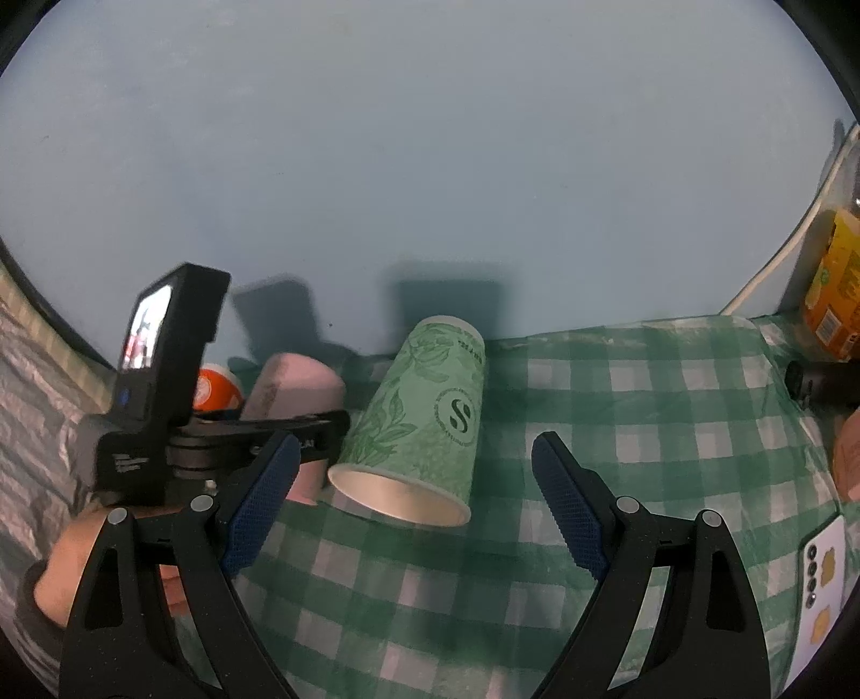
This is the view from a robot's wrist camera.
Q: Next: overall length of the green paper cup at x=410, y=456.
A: 5.4 in
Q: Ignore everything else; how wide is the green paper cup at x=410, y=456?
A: 2.8 in
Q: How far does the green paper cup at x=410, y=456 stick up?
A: 3.3 in
